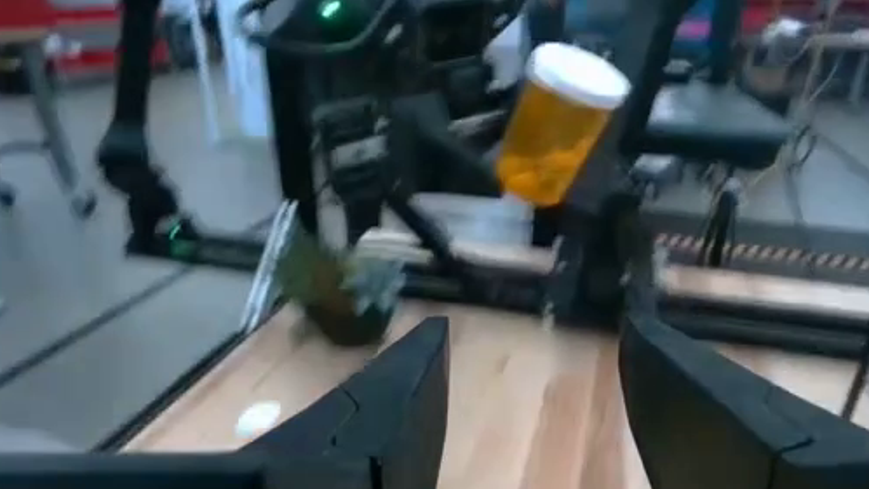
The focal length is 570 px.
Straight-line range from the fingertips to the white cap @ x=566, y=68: 193 mm.
